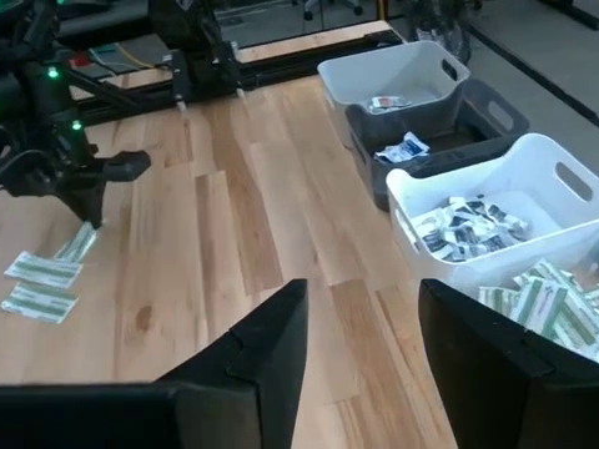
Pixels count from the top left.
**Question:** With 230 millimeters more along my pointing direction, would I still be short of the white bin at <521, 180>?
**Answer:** yes

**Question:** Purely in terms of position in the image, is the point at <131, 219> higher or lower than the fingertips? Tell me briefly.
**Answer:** In the image, the point at <131, 219> appears higher than the fingertips.

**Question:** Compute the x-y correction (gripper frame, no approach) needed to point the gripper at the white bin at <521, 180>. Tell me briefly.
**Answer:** Move 219 millimeters right and 65 millimeters down.

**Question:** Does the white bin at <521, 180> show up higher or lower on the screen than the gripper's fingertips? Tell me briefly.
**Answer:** The white bin at <521, 180> is higher in the shot.

